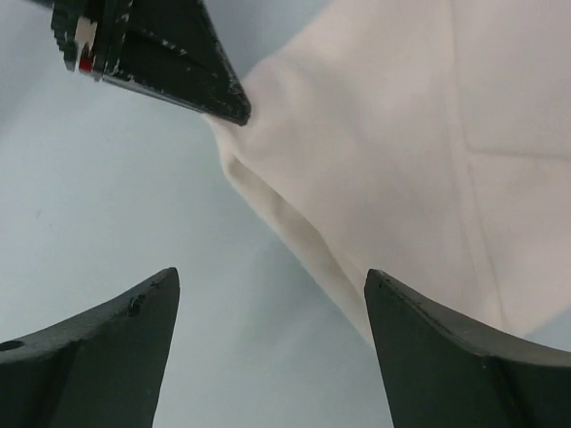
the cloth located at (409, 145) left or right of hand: right
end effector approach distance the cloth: 0.119 meters
